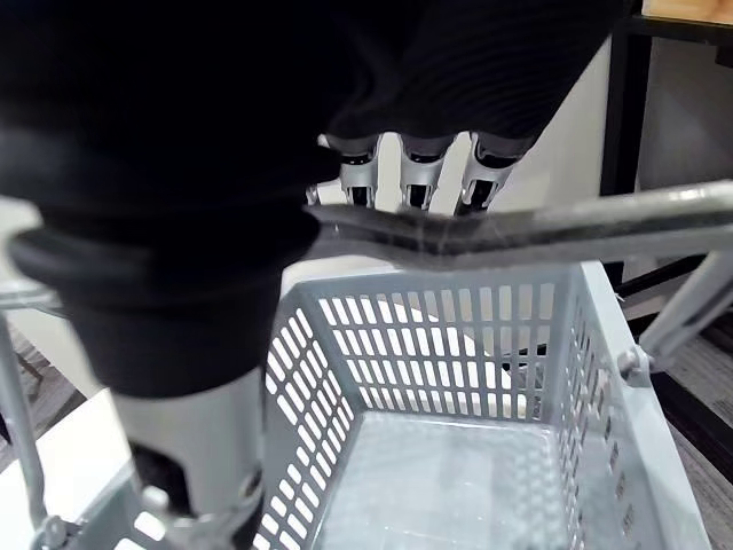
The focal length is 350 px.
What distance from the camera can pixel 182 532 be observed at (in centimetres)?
7.3

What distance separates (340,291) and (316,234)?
25.9cm

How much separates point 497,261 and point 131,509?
24.3cm

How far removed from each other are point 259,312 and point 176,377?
18 millimetres

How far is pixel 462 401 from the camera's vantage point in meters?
0.35

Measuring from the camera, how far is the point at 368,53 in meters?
0.05

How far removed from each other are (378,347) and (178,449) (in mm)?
313

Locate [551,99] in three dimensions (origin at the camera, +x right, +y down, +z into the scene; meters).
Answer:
(0.038, -0.037, 0.068)

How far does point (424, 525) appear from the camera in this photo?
0.31 metres

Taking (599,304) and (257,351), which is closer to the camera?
(257,351)

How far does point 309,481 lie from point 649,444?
28.3 centimetres

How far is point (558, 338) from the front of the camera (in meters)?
0.28

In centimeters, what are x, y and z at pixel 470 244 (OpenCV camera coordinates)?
(2.4, -0.9, 7.2)

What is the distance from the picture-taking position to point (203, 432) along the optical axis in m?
0.07

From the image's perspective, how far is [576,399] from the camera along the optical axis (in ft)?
0.81

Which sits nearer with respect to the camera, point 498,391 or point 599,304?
point 599,304

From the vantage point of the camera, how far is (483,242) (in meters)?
0.07

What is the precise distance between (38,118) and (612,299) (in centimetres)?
24.8

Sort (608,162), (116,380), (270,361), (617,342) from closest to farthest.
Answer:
(116,380) < (617,342) < (270,361) < (608,162)

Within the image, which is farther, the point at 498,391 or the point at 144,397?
the point at 498,391

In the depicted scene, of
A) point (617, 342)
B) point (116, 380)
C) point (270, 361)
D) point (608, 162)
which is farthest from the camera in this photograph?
point (608, 162)

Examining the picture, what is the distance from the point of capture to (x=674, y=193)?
2.40 inches

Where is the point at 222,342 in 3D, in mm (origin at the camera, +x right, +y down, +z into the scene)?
(-24, 9, 61)
